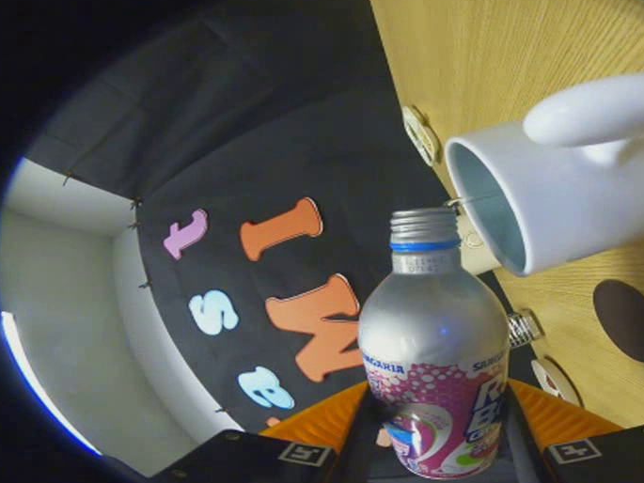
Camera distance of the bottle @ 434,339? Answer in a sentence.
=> The range from the camera to the bottle @ 434,339 is 8.9 cm.
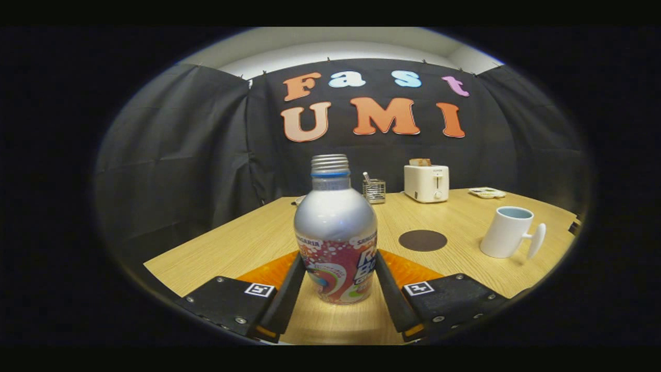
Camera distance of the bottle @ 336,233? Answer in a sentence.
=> The range from the camera to the bottle @ 336,233 is 10.3 cm.
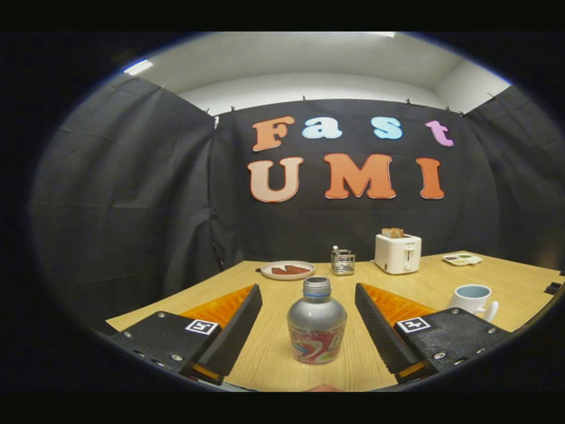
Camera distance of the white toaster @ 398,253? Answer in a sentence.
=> The range from the camera to the white toaster @ 398,253 is 57.1 cm.
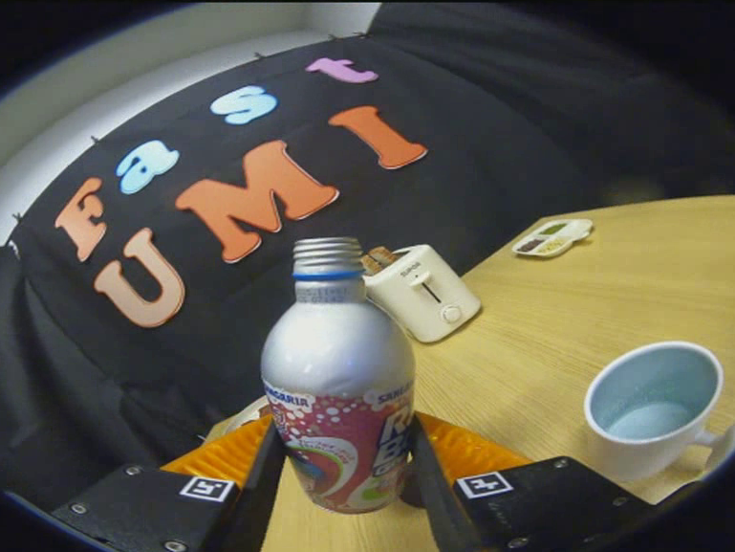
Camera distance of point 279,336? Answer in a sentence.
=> The range from the camera to point 279,336 is 10.7 cm.
